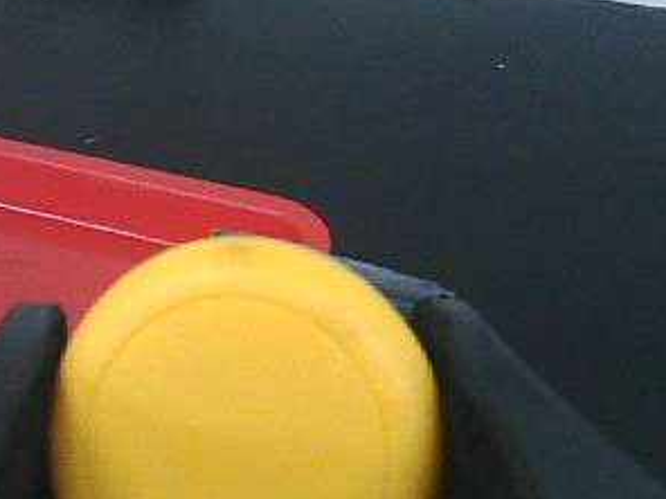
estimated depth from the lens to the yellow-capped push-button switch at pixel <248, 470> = 10 centimeters.
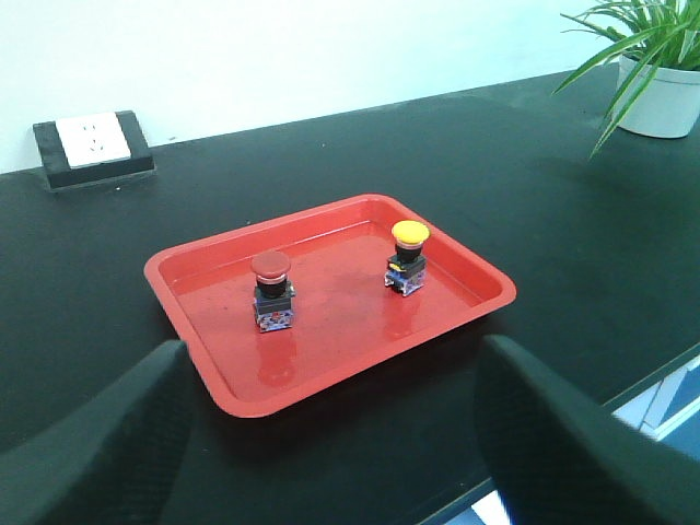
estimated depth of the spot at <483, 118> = 108 centimeters.
